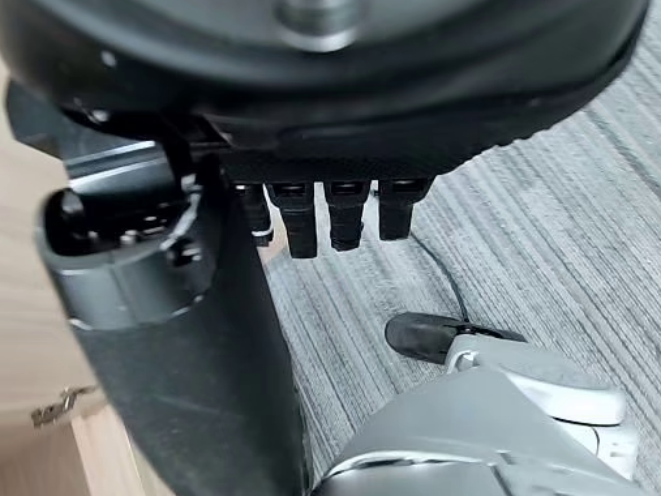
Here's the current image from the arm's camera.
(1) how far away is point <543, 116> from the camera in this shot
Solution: approximately 6.5 centimeters
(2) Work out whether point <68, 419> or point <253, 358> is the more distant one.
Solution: point <68, 419>
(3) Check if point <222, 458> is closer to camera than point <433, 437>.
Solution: yes
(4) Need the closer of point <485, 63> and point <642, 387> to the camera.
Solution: point <485, 63>
